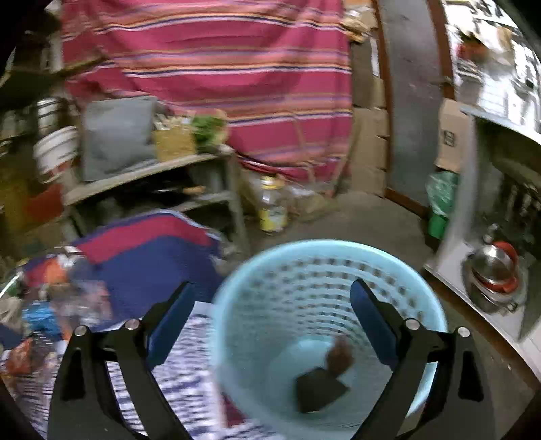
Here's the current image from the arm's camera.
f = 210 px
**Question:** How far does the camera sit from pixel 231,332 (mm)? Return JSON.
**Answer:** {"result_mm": 191}

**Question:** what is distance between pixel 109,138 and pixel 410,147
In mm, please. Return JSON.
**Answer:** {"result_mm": 1718}

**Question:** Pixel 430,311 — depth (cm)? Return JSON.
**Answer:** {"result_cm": 17.0}

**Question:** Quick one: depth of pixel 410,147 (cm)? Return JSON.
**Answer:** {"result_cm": 114.0}

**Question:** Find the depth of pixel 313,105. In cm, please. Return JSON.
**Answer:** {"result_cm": 122.4}

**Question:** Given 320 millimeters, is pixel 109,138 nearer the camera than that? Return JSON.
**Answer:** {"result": false}

